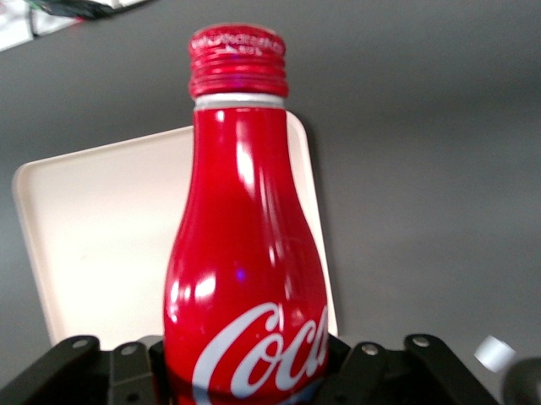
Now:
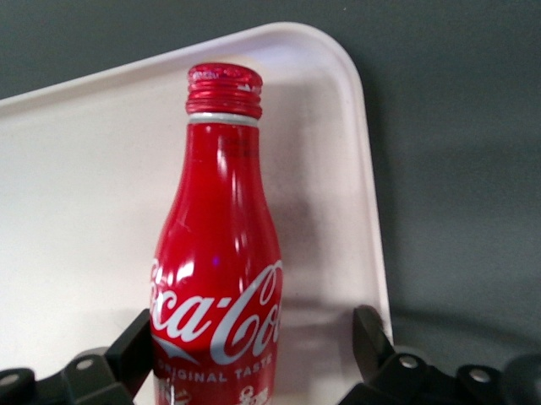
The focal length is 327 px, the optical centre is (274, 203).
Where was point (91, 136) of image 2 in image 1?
[171, 154]
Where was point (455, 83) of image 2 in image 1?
[347, 129]
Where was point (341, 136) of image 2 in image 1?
[299, 154]
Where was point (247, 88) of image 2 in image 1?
moved
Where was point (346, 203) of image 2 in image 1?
[301, 185]
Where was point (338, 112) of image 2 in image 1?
[297, 143]
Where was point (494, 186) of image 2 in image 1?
[366, 175]
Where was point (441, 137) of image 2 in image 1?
[343, 154]
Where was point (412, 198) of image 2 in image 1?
[332, 182]
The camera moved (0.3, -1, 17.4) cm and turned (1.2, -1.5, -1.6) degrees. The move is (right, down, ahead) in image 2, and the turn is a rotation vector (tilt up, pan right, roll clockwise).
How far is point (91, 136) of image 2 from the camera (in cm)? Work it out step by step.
In image 1: (171, 154)
Lens distortion: small
Without the rotation = (171, 154) rotated by (-1.2, 1.5, 1.6) degrees = (182, 159)
Parallax in x = 182 - 91 = 91 px
Pixels from centre = 182 - 274 = -92 px
Depth = (focal length · move right - pixels from centre · move ahead) / parallax = (327 · 0.3 - (-92) · 17.4) / 91 = (98.1 - (-1600.8)) / 91 = 1698.9 / 91 = 18.7 cm
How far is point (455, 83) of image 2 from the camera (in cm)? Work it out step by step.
In image 1: (347, 129)
Lens distortion: small
Without the rotation = (347, 129) rotated by (-1.2, 1.5, 1.6) degrees = (358, 138)
Parallax in x = 358 - 455 = -97 px
Pixels from centre = 358 - 274 = 84 px
Depth = (focal length · move right - pixels from centre · move ahead) / parallax = (327 · 0.3 - 84 · 17.4) / (-97) = (98.1 - 1461.6) / (-97) = -1363.5 / (-97) = 14.1 cm
